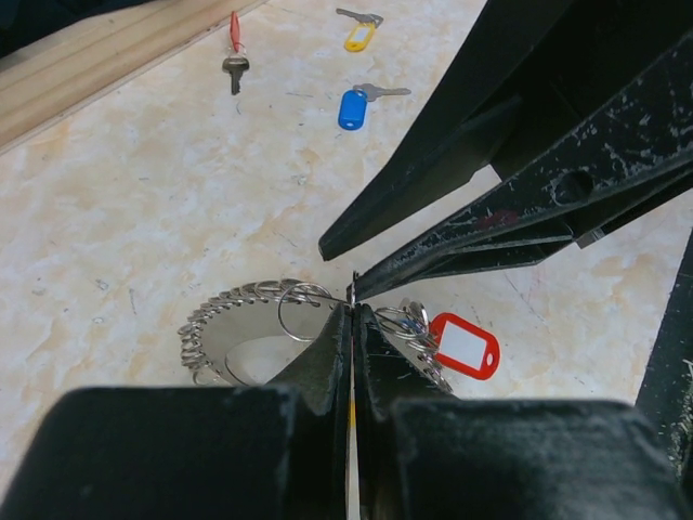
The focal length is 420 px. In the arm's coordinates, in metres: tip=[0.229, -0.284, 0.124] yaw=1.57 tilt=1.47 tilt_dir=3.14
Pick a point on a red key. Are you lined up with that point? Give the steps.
Red key: at (235, 67)
Spot straight below the gripper: (354, 315)
Offset right in the image ≈ -0.111 m
Offset up in the image ≈ 0.300 m
Image right, in the arm's axes = (cos(yaw), sin(yaw)) = (cos(1.57), sin(1.57)) = (0.001, 1.000)
Image up, in the arm's axes = (-sin(yaw), cos(yaw)) = (-1.000, 0.001)
Move = offset right · image right + offset up · image up = -0.111 · (0.001, 1.000) + 0.300 · (-1.000, 0.001) = (-0.300, -0.111) m
Target = tip + move = (0.229, -0.284) + (-0.300, -0.111) = (-0.071, -0.395) m
Distance to move = √((-0.300)² + (-0.111)²) = 0.320 m
Lined up (within 0.02 m)? 0.320 ≥ 0.02, so no
